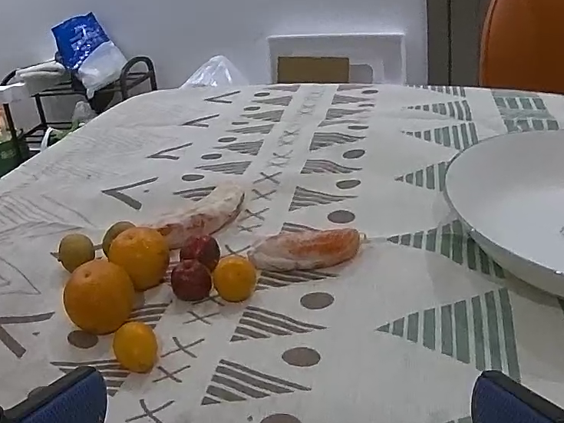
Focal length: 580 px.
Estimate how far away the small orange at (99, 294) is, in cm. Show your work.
Physical span ≈ 4.0 cm
Endpoints: (87, 331), (110, 262)
Apparent span = √((110 − 87)² + (331 − 262)²) = 73 px
Distance = focal length × physical span / apparent span = 580 × 4.0 / 73 = 31.8 cm
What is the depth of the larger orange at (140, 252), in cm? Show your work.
Physical span ≈ 3.7 cm
Endpoints: (121, 232), (163, 277)
Apparent span = √((163 − 121)² + (277 − 232)²) = 62 px
Distance = focal length × physical span / apparent span = 580 × 3.7 / 62 = 34.6 cm
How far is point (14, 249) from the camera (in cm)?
39.6
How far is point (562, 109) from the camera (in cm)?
54.7
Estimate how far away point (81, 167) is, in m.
0.518
